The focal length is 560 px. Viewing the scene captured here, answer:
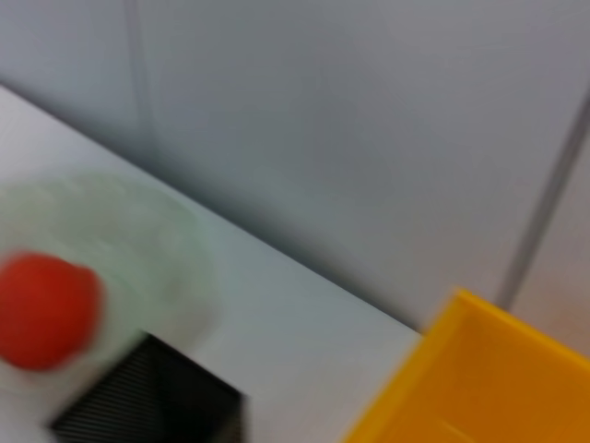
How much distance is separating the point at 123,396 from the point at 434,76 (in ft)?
0.910

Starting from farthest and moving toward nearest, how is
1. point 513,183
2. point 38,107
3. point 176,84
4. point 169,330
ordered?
1. point 38,107
2. point 176,84
3. point 169,330
4. point 513,183

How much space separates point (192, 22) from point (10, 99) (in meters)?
0.348

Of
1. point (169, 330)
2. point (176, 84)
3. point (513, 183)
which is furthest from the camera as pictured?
point (176, 84)

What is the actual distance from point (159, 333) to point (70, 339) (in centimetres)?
7.0

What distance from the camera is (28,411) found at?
1.308ft

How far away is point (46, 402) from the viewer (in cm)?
40.5

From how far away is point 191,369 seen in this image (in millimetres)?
311

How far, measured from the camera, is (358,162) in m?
0.451

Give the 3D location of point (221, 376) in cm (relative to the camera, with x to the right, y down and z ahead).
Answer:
(-6.1, 11.8, 43.0)

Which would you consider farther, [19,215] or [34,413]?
[19,215]

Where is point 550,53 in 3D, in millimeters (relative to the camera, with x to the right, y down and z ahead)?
(145, -99, 327)

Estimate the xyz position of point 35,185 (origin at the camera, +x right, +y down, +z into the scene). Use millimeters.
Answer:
(-231, -33, 490)

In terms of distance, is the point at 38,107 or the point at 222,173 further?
the point at 38,107

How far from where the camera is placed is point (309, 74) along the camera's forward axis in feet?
1.425

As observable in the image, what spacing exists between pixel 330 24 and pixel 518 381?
275 mm

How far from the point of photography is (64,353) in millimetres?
403

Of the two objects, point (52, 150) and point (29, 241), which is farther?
point (52, 150)

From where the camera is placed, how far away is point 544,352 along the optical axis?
345 millimetres

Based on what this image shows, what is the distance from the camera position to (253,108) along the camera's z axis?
48.8 centimetres

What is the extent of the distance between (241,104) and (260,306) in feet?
0.587

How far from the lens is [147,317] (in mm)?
461

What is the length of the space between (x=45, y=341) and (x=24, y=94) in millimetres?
435
